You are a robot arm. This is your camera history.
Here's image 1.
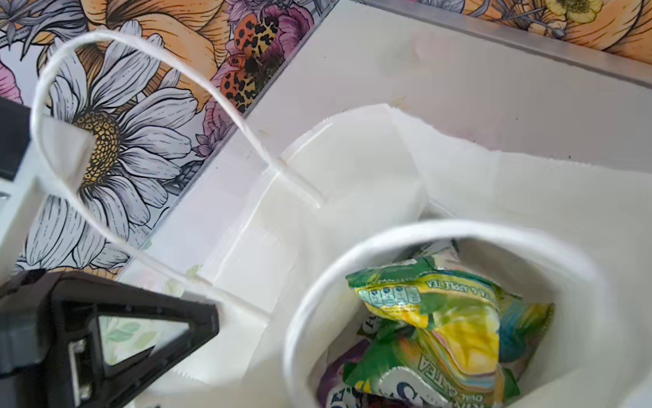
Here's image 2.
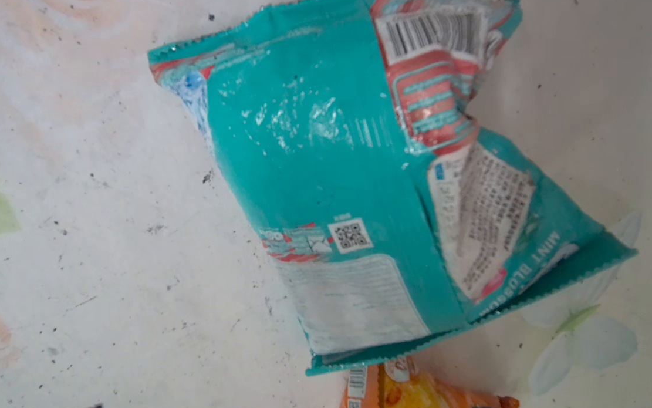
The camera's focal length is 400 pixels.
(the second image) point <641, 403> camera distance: 12.0 in
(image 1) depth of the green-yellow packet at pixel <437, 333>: 10.2 in
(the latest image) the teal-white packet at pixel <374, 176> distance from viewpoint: 4.8 in
